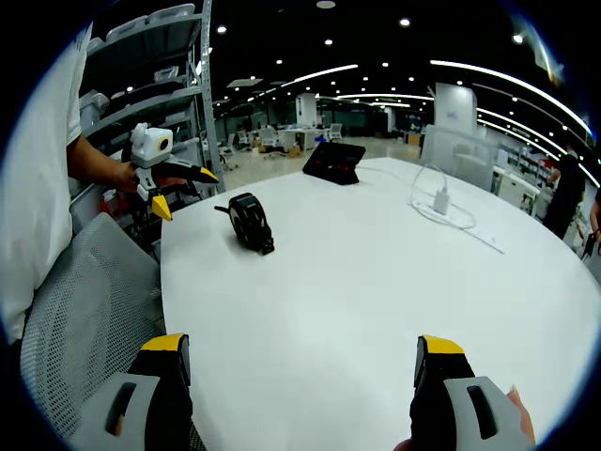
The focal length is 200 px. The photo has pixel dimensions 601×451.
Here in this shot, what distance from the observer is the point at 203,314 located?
0.728 feet

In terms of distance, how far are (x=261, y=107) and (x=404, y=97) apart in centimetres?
435.3

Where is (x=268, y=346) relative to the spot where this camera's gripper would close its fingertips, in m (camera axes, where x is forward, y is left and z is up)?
(0.063, 0.041, -0.052)

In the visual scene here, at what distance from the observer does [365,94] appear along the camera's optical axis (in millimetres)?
4678

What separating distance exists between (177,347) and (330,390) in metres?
0.140

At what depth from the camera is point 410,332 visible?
0.186 metres

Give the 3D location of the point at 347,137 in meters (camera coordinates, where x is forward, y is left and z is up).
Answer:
(5.008, -1.268, 2.887)

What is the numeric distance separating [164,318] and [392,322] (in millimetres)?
297

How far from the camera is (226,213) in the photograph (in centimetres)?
46.5

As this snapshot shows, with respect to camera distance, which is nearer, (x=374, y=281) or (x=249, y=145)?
(x=374, y=281)

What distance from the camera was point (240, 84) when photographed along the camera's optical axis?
391.8 cm

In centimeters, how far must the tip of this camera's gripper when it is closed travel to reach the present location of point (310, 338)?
8.2

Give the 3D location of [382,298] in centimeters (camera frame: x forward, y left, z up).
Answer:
(23.2, -10.1, -7.5)

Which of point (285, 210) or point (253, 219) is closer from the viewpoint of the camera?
point (253, 219)

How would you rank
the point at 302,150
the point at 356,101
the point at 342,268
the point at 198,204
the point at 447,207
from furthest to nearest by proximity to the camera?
the point at 356,101
the point at 302,150
the point at 198,204
the point at 447,207
the point at 342,268

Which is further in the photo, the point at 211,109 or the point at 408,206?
the point at 211,109

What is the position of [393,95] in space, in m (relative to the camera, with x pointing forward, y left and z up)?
(4.349, -2.729, 4.336)

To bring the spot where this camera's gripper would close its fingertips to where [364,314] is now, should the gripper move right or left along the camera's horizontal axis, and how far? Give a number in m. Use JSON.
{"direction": "right", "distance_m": 0.068}

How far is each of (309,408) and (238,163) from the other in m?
4.391

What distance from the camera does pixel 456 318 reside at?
7.26 inches

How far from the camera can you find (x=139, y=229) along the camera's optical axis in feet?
2.709

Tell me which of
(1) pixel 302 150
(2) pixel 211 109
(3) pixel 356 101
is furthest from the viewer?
(3) pixel 356 101

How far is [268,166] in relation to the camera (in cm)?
347.9

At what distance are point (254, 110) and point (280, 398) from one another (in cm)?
648.8

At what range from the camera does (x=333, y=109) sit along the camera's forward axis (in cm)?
503.6

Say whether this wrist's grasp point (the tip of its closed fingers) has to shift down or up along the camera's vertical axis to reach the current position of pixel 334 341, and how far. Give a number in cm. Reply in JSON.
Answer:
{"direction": "down", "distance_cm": 4.6}

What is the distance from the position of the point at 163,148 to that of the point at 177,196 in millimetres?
694
